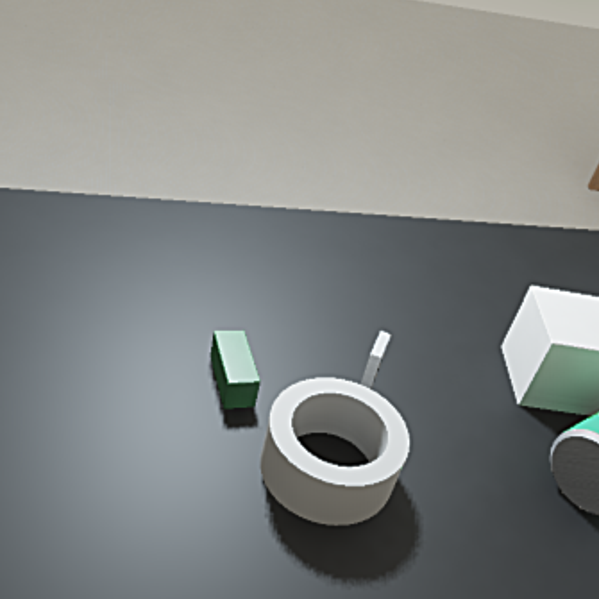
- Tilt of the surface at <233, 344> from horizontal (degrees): 0
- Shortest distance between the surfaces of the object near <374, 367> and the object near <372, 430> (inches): 0.8
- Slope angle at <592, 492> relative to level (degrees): 90
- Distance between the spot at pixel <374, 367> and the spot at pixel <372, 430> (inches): 2.1
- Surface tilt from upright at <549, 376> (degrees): 0
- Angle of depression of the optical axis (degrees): 37
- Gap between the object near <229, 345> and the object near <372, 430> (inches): 1.1
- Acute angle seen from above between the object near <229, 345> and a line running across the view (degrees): 75
